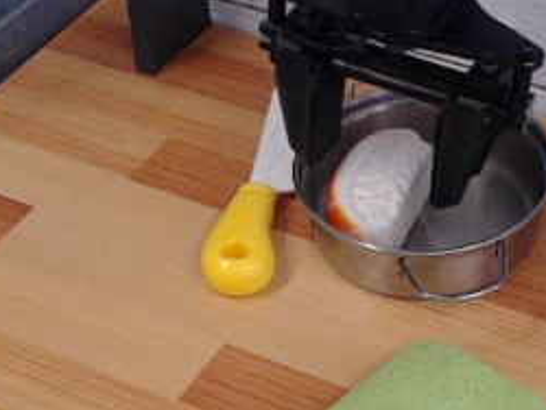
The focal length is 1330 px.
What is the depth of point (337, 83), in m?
0.490
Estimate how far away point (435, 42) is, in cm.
43.6
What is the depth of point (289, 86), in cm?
46.8
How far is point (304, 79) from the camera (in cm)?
46.3
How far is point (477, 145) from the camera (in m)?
0.450
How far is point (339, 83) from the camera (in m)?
0.492
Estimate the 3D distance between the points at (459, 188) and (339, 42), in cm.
6.6
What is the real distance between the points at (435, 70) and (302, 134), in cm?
5.7
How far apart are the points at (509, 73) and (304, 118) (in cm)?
7.6
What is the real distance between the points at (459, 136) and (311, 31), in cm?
6.4
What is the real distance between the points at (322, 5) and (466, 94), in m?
0.057
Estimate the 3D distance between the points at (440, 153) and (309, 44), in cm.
5.9
